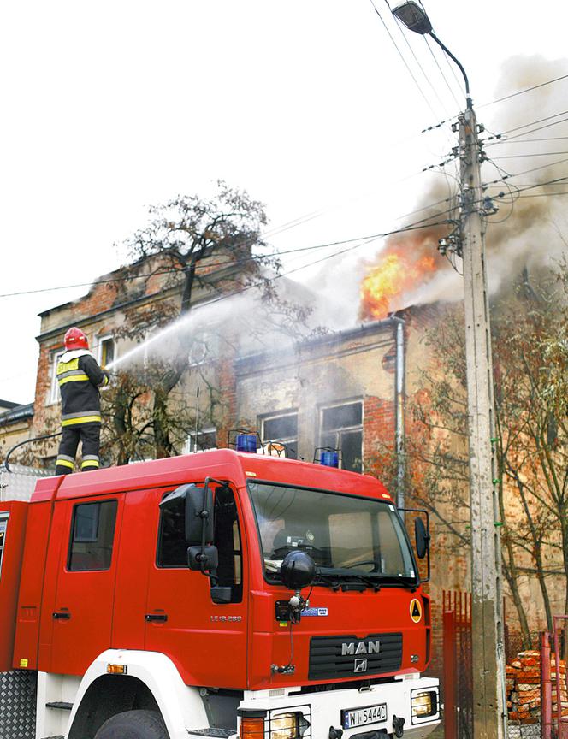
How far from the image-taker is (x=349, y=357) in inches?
559

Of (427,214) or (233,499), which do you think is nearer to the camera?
(233,499)

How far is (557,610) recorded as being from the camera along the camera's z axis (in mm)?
14828

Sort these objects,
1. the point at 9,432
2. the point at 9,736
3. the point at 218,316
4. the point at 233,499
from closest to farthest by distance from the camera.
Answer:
the point at 233,499
the point at 9,736
the point at 218,316
the point at 9,432

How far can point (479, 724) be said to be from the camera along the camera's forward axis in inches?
326

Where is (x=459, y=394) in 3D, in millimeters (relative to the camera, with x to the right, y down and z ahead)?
(2631, 378, 12266)

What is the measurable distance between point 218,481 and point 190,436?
979cm

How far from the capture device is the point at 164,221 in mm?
15562

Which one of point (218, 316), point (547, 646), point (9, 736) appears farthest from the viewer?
point (218, 316)

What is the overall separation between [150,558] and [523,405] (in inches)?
272

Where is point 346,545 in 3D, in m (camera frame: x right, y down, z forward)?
(0.46, 1.32, 6.13)

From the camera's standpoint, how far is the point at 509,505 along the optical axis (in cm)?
1402

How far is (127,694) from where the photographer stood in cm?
604

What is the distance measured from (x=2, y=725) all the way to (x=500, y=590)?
4.99 metres

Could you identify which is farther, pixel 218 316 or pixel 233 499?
pixel 218 316

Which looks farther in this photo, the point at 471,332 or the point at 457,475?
the point at 457,475

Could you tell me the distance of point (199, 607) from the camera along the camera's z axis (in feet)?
18.1

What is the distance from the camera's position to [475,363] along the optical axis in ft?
30.0

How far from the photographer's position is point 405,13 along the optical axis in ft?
31.0

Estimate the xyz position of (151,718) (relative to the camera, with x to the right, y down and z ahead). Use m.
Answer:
(-0.89, 2.35, 5.52)

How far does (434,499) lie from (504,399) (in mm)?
1838

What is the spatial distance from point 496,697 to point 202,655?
4.18m

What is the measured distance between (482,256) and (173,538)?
5.42 meters
